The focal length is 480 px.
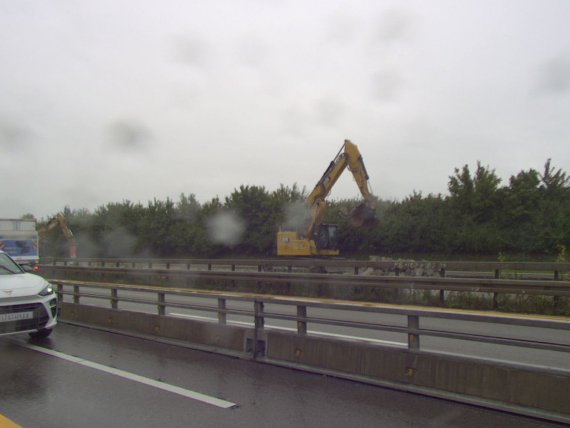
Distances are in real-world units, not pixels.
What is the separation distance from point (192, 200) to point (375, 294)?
4979cm

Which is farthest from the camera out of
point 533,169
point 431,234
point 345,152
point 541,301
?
point 431,234

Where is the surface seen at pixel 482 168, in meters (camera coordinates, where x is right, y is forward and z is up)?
(15.33, 38.40, 3.42)

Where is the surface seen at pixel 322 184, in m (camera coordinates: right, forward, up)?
(2.43, 31.90, 1.82)

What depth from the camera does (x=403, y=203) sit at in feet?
140

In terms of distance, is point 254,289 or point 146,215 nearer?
point 254,289

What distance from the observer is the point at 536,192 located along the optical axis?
116ft

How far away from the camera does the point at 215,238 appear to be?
5453 cm

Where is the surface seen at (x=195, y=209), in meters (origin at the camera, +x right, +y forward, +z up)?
(-11.05, 59.29, 0.52)

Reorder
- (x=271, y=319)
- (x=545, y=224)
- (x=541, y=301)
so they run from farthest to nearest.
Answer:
(x=545, y=224) > (x=541, y=301) > (x=271, y=319)

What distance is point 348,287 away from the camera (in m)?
14.7

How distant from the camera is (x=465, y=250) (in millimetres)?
37624

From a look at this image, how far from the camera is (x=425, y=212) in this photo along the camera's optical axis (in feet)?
135

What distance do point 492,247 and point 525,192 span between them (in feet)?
14.5

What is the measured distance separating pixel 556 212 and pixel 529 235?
7.49ft

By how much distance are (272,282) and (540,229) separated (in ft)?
83.6

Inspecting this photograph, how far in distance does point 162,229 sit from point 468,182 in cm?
3719

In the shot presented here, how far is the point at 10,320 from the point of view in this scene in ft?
25.3

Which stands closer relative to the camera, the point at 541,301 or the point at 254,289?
the point at 541,301

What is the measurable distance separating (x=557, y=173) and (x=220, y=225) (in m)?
31.0

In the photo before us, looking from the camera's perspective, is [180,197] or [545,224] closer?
[545,224]

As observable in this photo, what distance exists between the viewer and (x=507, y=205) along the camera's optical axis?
36.7m

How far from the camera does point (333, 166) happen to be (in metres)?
31.0
